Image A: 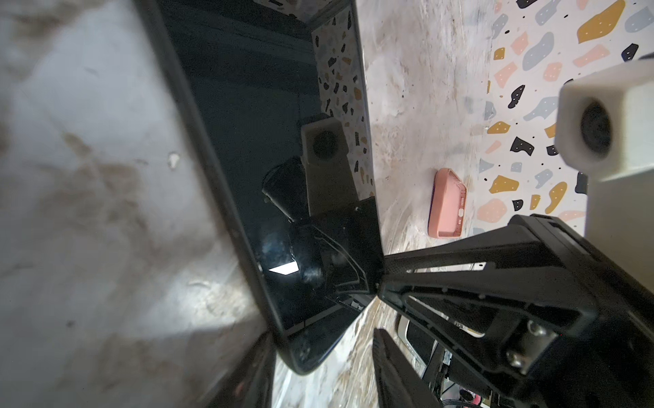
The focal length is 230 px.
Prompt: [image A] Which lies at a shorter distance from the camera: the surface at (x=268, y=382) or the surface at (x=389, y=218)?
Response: The surface at (x=268, y=382).

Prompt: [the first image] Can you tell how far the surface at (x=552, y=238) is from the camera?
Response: 11.8 cm.

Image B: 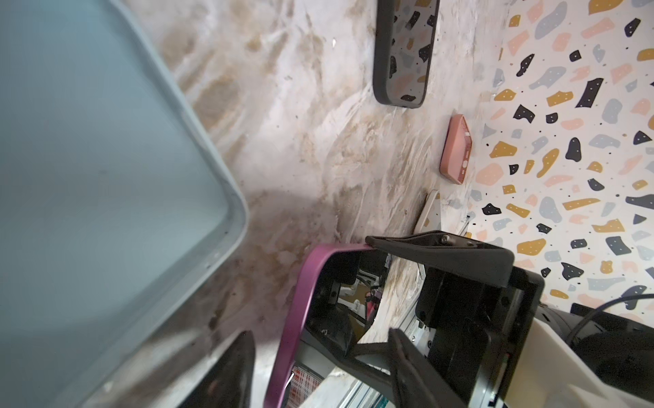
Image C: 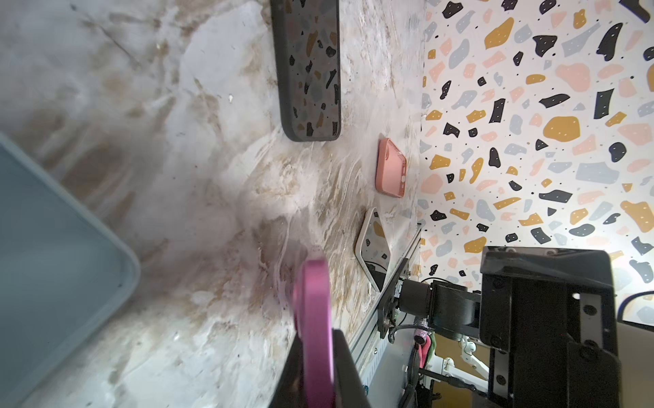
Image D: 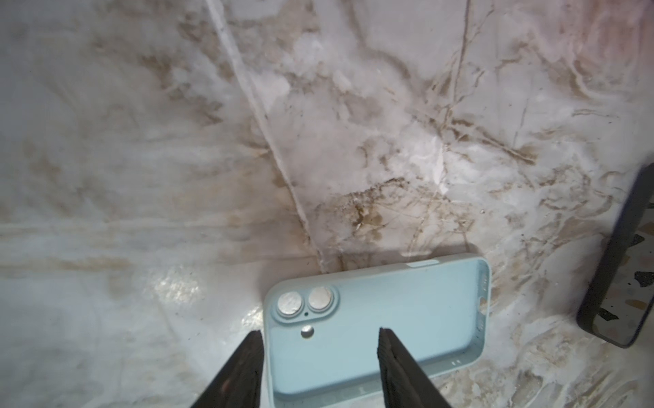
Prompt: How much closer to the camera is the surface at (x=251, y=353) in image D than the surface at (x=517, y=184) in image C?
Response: 51.4 cm.

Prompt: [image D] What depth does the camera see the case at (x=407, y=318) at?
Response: 15.3 cm.

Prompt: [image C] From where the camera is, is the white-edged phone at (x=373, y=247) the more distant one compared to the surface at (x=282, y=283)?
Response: Yes.

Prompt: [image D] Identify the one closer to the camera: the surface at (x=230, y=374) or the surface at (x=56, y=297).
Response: The surface at (x=230, y=374).

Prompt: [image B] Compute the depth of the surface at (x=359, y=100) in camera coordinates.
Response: 14.1 cm.

